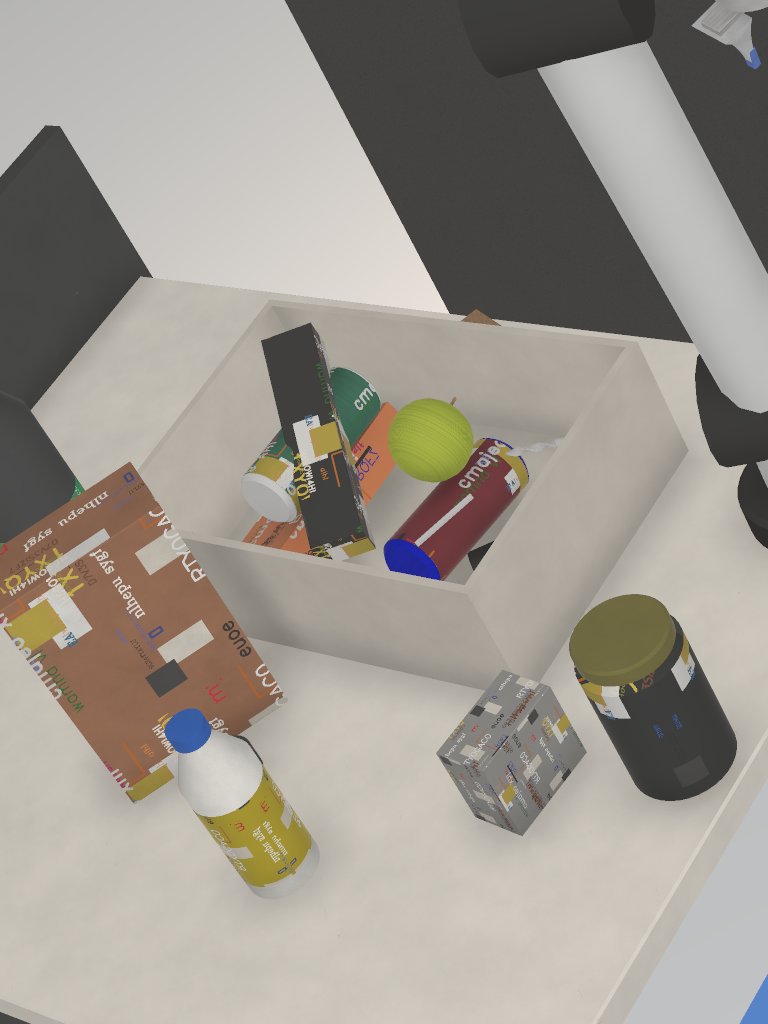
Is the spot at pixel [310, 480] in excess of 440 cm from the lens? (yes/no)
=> no
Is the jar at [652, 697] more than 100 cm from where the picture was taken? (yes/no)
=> yes
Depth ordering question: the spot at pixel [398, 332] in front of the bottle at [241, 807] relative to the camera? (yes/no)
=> no
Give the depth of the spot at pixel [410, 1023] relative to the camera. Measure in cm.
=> 183 cm
